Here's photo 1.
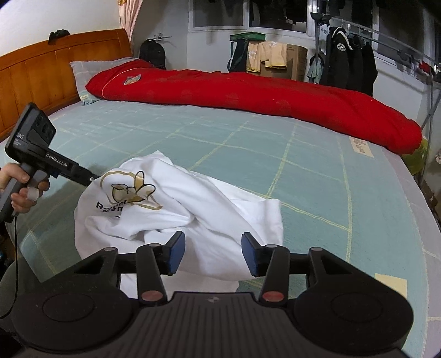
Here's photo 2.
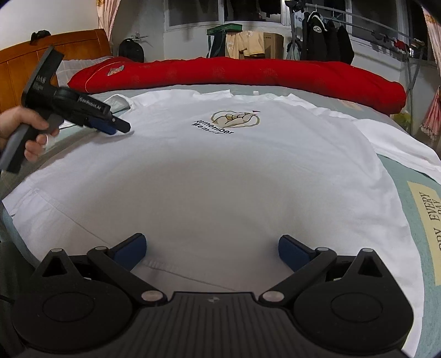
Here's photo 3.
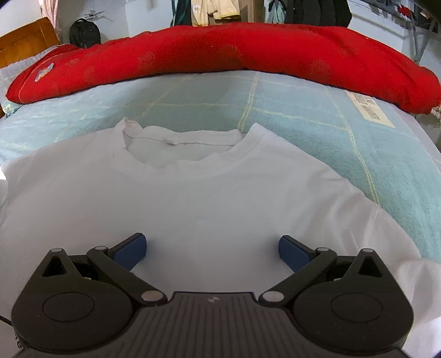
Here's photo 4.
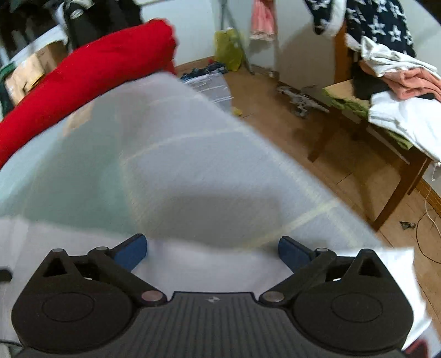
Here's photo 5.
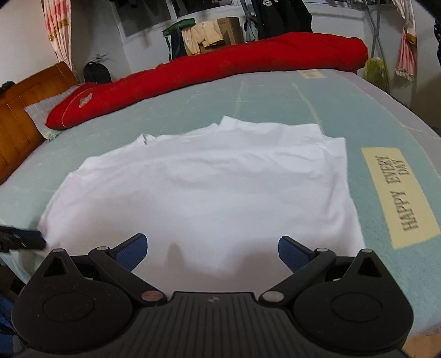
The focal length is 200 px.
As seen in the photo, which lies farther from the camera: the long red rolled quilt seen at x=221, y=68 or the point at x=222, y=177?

The long red rolled quilt seen at x=221, y=68.

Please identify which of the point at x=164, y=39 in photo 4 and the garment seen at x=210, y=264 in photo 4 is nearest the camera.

The garment seen at x=210, y=264 in photo 4.

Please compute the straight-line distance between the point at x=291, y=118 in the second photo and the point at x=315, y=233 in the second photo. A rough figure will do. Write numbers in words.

Two hundred forty-six millimetres.

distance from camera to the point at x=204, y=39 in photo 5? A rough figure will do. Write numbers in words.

One thousand four hundred forty-one millimetres.

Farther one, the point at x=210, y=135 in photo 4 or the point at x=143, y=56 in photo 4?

The point at x=143, y=56 in photo 4.

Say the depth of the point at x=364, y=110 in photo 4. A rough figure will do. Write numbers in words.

Three hundred seventy-nine millimetres.

